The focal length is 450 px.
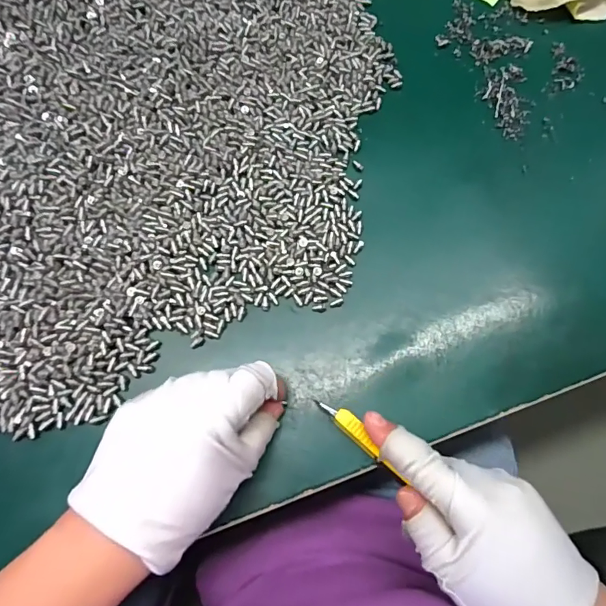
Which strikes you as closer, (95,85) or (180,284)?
(180,284)

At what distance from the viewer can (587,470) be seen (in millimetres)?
972

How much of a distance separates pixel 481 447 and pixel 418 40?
0.385m

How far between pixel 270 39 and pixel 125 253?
0.220m

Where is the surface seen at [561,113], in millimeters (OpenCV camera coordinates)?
(219, -161, 343)

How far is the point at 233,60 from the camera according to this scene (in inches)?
14.59

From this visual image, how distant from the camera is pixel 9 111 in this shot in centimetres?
37.3

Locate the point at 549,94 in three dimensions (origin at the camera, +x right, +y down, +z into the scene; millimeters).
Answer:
(212, -180, 347)

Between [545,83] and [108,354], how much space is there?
40.6 cm

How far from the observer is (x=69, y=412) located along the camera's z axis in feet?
1.036

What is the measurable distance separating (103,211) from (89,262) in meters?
0.040

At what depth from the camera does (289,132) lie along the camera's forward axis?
356 mm

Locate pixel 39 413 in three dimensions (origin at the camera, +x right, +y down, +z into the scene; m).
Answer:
(-0.166, 0.068, 0.317)

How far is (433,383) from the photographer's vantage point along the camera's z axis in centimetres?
30.1

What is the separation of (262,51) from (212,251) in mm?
184

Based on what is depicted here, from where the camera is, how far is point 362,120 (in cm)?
35.6

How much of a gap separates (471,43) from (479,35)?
0.013 m

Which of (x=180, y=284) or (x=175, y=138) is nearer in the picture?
(x=180, y=284)

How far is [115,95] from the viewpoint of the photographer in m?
0.368

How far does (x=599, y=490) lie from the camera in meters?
0.955

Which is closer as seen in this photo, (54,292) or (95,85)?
(54,292)
